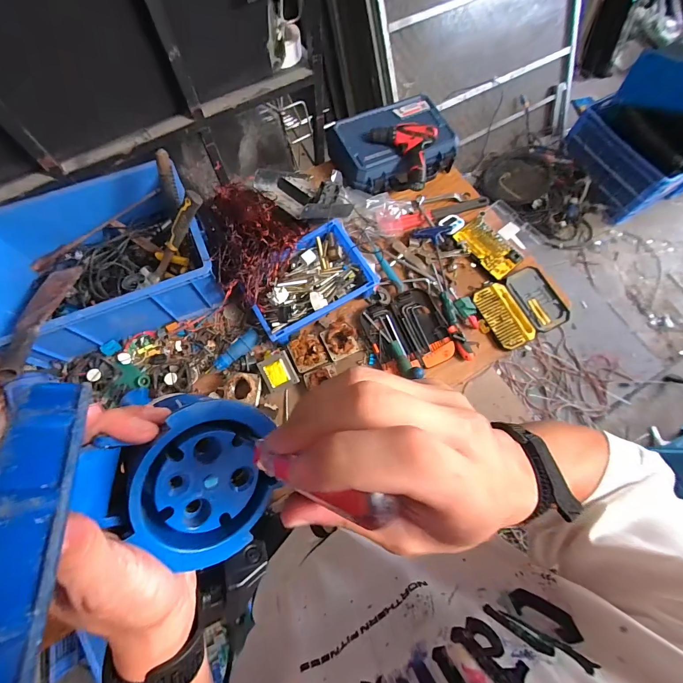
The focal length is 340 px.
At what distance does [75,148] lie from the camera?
1026 millimetres

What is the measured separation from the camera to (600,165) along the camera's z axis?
196.3cm

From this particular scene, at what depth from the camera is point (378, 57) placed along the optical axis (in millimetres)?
1543

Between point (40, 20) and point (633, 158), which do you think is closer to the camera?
point (40, 20)

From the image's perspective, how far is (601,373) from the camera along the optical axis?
5.994 feet

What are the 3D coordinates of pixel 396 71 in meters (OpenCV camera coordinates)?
(0.251, -1.230, 1.541)

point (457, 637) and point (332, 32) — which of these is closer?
point (457, 637)

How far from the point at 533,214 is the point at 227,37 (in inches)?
73.78

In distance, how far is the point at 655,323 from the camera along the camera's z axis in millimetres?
2045

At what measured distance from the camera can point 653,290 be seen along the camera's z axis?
6.974 feet

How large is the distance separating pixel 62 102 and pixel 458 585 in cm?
142.3

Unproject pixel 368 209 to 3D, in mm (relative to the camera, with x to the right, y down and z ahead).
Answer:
(80, -387, 993)

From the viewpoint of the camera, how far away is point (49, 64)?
89.5 cm

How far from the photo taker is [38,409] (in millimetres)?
104

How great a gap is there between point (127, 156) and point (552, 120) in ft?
8.380

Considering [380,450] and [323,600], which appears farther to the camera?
[323,600]

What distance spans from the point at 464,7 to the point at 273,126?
1.180 meters

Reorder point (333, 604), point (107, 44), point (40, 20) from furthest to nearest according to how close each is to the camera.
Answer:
point (107, 44) → point (40, 20) → point (333, 604)

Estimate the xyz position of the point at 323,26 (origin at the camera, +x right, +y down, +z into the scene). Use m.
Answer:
(-0.090, -1.548, 1.662)

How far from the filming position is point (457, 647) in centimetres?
22.8

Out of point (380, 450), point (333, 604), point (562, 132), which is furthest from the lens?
point (562, 132)

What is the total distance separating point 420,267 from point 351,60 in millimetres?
1348

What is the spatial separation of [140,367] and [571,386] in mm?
1944
